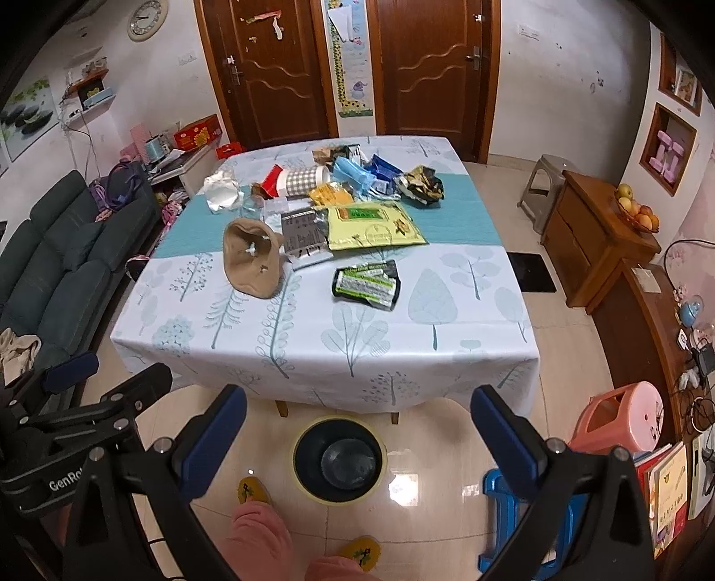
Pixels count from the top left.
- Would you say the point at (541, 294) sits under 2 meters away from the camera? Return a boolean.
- True
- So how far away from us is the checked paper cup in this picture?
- 0.451 meters
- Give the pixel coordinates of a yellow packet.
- (372, 224)
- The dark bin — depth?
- 0.790 meters
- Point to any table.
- (468, 322)
